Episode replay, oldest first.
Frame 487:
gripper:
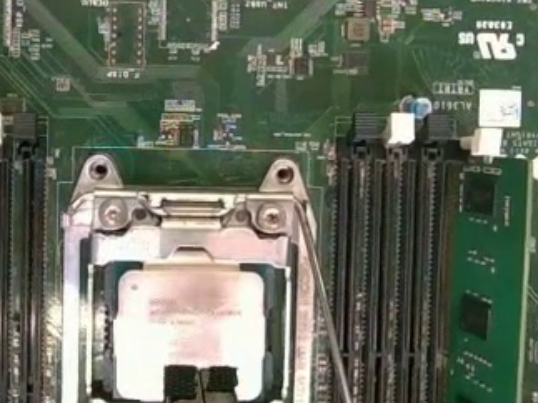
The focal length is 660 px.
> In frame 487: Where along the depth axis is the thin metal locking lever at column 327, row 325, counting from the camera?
About 20.8 cm.
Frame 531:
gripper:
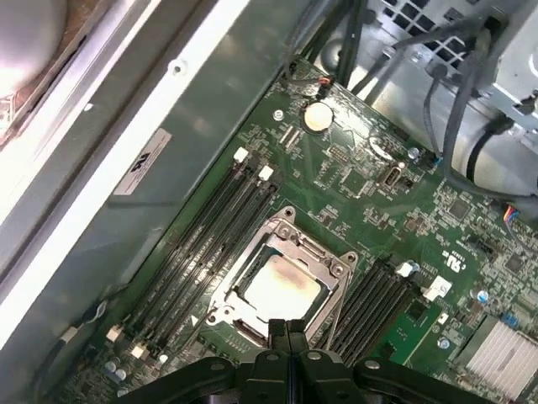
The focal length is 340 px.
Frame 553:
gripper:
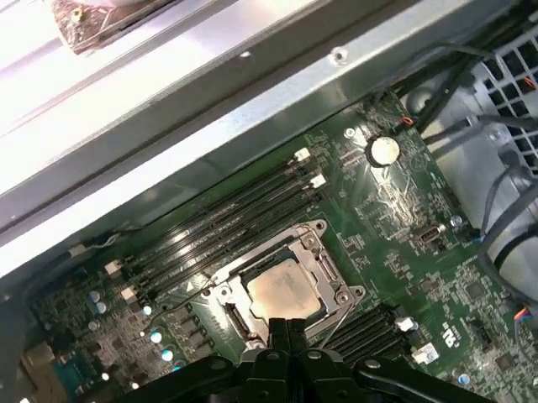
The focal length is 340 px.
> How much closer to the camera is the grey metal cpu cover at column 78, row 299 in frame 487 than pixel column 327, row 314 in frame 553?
3.9 cm.
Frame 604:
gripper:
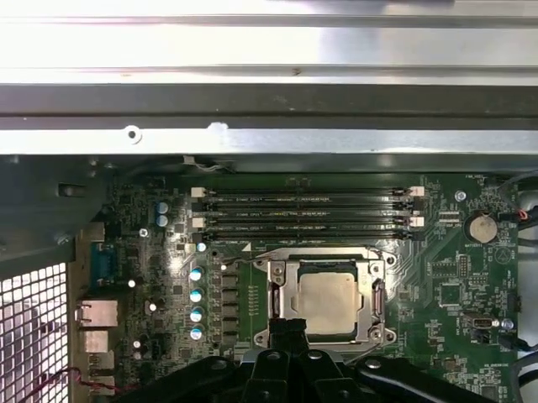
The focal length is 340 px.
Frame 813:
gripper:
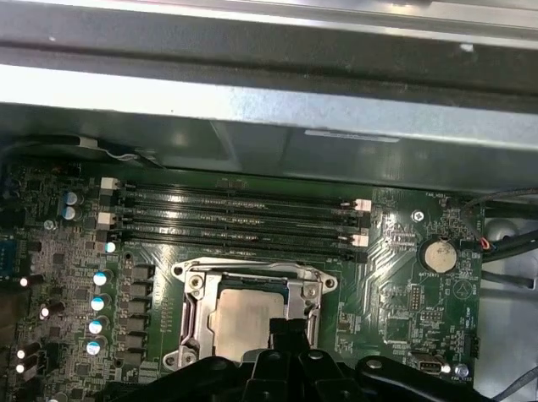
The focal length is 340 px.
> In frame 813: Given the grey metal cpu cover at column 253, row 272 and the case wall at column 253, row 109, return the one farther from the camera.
The grey metal cpu cover.
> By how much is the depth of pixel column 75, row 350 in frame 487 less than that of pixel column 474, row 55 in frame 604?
6.9 cm.
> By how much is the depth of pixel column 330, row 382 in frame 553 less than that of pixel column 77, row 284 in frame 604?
11.3 cm.
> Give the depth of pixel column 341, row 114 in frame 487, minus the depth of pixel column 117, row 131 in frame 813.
6.0 cm.
